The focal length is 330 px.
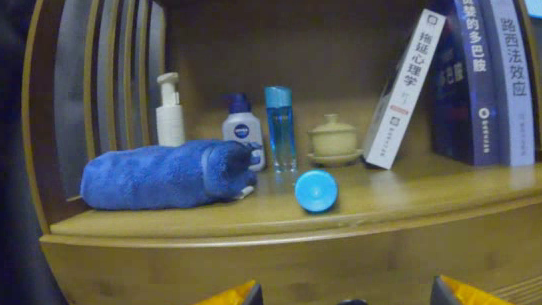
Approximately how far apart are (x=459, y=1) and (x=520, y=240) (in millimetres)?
329

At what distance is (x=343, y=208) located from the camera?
24.1cm

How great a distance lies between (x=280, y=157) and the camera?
498 millimetres

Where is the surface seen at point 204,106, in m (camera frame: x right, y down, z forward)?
(-0.122, -0.094, 0.580)

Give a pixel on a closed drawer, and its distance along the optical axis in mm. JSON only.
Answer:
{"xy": [320, 278], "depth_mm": 215}

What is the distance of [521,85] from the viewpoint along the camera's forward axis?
281 mm

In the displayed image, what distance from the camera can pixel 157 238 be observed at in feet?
0.766

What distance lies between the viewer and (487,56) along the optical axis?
0.313 meters

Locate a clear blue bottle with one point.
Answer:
[280, 128]

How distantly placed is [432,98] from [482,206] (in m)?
0.318

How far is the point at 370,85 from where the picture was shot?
0.551 m

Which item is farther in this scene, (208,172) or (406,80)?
(406,80)

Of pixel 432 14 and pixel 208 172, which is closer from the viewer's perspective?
pixel 208 172

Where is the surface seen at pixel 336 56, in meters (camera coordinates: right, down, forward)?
(0.110, -0.197, 0.553)

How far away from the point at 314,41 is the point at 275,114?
191 millimetres

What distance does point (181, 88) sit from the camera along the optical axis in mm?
582

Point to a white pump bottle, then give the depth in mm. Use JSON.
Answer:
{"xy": [169, 113], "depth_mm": 483}

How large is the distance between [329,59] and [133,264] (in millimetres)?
483

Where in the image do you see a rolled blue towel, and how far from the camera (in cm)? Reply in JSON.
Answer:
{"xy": [165, 176], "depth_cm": 28.5}

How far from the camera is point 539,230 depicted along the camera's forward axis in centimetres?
19.1

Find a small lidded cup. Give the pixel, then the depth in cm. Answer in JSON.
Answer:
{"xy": [333, 138], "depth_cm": 45.5}
